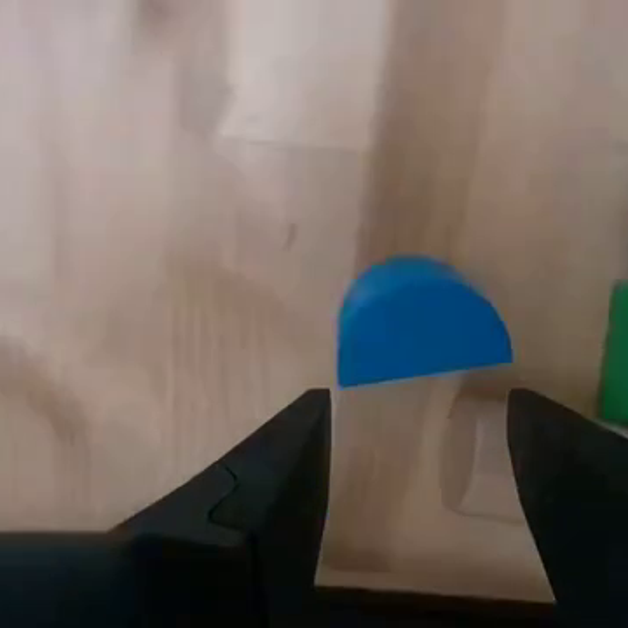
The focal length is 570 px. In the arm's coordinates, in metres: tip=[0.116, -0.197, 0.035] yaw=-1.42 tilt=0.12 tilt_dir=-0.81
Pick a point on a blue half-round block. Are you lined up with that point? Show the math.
Blue half-round block: at (421, 328)
Spot straight below the gripper: (401, 385)
Error right in the image ≈ 0.004 m
Error up in the image ≈ 0.013 m
Image right, in the arm's axes = (cos(yaw), sin(yaw)) = (cos(-1.42), sin(-1.42)) = (0.150, -0.989)
Image up, in the arm's axes = (-sin(yaw), cos(yaw)) = (0.989, 0.150)
Move = error right * image right + error up * image up = 0.004 * (0.150, -0.989) + 0.013 * (0.989, 0.150) = (0.013, -0.002) m
Target = tip + move = (0.116, -0.197) + (0.013, -0.002) = (0.129, -0.199) m
Distance to move = sqrt(0.013^2 + (-0.002)^2) = 0.013 m
Lined up (within 0.02 m)? 0.013 < 0.02, so yes
